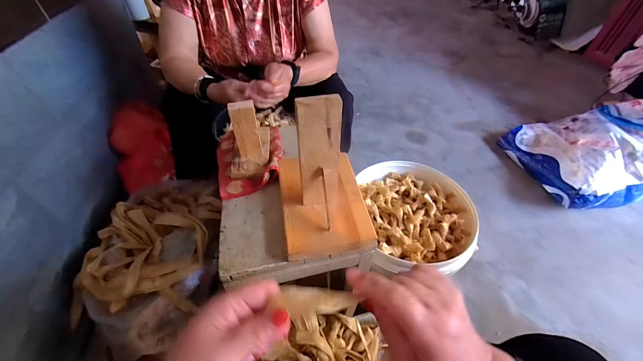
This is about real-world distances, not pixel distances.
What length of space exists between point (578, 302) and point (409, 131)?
915mm

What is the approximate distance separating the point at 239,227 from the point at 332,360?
0.36 m

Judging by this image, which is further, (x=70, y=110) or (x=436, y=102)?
(x=436, y=102)

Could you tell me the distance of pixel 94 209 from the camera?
0.89 m

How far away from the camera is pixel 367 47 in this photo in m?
2.45

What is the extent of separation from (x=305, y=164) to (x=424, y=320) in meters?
0.26

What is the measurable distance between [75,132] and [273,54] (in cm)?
62.7

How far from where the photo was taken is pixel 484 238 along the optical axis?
1.03 m

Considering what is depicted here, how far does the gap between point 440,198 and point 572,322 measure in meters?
0.61

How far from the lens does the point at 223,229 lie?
48.4 cm

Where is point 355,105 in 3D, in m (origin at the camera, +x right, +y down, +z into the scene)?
(0.208, -0.453, 1.704)

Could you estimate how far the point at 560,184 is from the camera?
1.12 m

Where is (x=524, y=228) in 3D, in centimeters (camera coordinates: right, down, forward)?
(76.3, 17.9, 106.4)

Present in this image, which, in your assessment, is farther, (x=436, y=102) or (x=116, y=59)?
(x=436, y=102)

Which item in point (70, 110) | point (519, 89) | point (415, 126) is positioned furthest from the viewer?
point (519, 89)

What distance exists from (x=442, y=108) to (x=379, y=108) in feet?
1.38

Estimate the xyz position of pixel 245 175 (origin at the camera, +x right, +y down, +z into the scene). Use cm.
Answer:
(-14.9, -1.0, 55.7)

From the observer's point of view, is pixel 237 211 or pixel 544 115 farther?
pixel 544 115

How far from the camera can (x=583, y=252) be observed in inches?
39.32

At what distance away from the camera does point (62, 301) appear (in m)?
0.76

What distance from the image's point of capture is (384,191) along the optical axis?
0.69m

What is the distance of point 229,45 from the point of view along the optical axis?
0.79m

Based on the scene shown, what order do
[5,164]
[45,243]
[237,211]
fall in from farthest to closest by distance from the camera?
[45,243]
[5,164]
[237,211]
